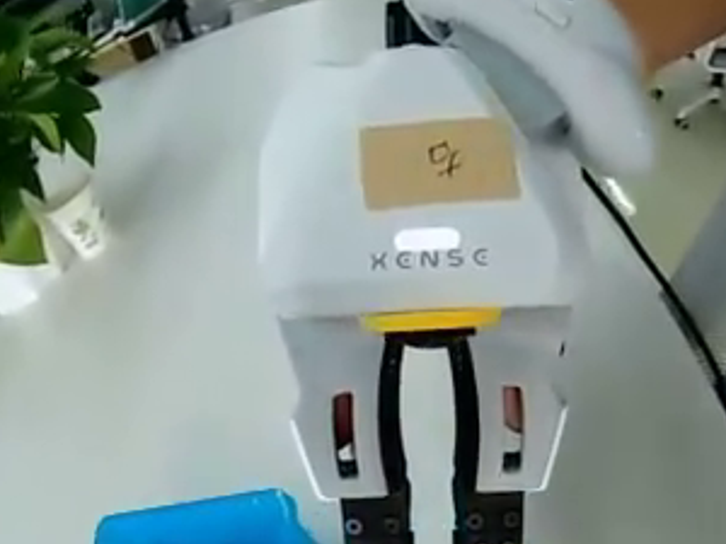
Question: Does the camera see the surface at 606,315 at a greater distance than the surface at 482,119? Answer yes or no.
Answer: yes

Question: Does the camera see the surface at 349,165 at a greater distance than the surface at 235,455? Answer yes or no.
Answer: no

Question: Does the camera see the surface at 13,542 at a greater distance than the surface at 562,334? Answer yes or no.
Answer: yes

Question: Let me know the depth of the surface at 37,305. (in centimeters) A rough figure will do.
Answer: I'd estimate 52 cm.

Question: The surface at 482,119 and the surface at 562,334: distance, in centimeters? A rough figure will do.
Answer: About 8 cm apart.

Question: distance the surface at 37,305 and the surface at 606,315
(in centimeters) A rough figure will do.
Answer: I'd say 59 cm.

